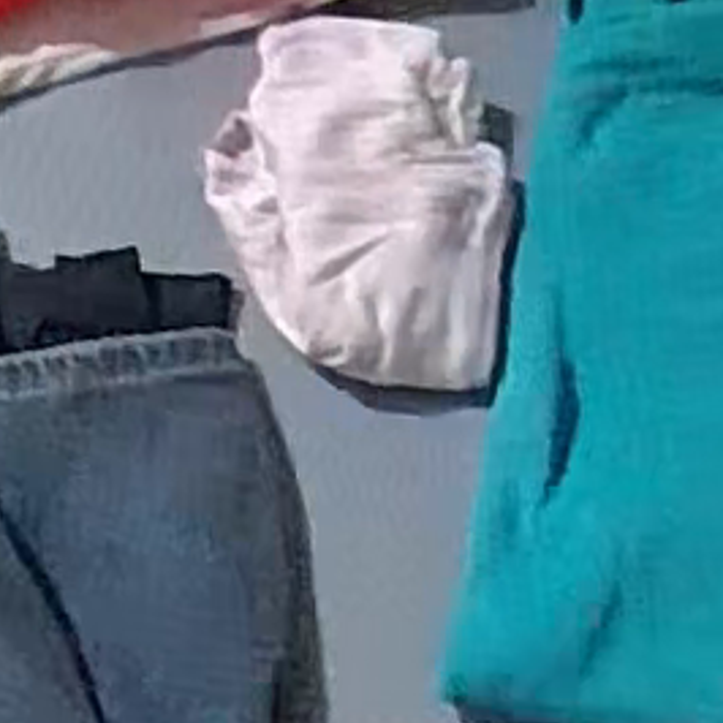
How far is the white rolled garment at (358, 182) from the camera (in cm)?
63.3
